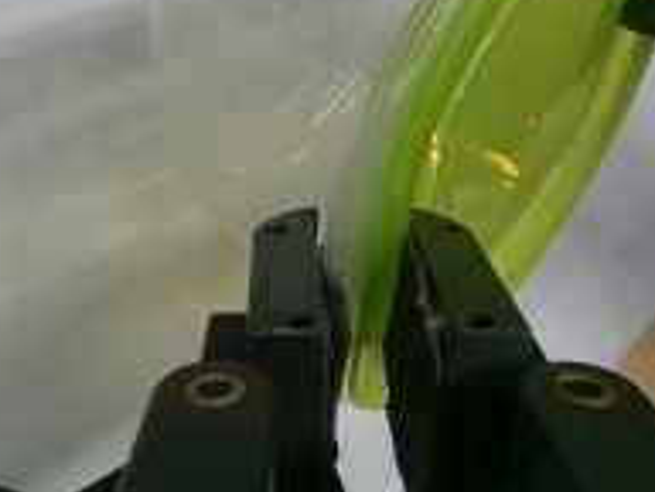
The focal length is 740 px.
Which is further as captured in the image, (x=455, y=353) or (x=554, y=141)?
(x=554, y=141)

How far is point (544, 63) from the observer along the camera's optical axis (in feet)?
0.482

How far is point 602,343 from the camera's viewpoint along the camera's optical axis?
0.771 feet

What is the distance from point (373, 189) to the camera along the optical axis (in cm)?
9.7

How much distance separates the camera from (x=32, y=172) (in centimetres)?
16.9

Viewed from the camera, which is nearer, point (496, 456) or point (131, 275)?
point (496, 456)

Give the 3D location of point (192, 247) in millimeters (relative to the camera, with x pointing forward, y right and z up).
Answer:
(181, -33, 0)

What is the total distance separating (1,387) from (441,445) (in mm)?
104

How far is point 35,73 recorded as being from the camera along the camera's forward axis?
0.181 meters

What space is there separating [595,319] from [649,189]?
0.072m

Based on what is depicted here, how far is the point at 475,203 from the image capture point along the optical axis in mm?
171

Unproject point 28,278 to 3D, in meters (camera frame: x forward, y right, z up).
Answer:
(0.159, -0.066, -0.007)

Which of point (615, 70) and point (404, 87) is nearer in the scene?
point (404, 87)

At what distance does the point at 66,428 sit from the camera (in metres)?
0.149

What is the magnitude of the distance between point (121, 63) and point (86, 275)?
6.3 centimetres

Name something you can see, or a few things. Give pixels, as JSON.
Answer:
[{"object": "container", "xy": [366, 29]}]

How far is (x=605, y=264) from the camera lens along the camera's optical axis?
0.826ft

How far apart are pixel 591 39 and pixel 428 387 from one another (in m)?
0.094
